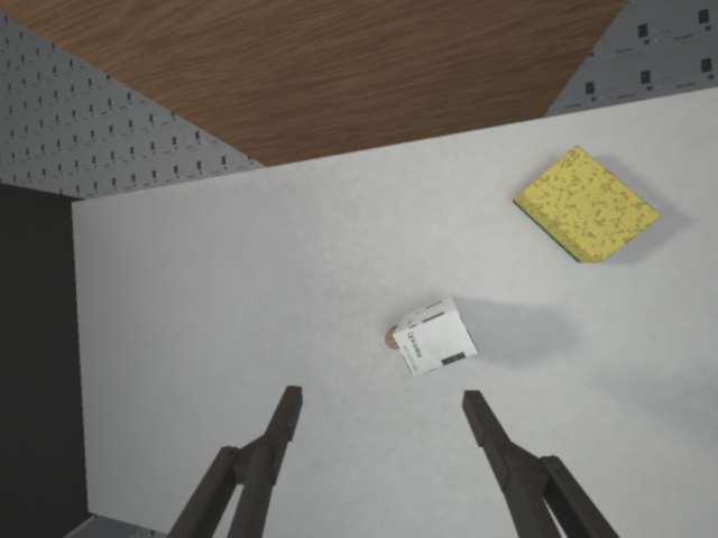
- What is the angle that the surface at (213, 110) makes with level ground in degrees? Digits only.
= 90
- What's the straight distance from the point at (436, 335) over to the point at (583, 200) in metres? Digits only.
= 0.18
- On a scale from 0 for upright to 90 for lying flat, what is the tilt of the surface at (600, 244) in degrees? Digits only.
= 90
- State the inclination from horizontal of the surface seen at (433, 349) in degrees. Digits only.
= 0
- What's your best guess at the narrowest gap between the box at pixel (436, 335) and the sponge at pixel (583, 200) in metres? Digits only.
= 0.11
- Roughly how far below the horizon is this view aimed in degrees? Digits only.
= 74
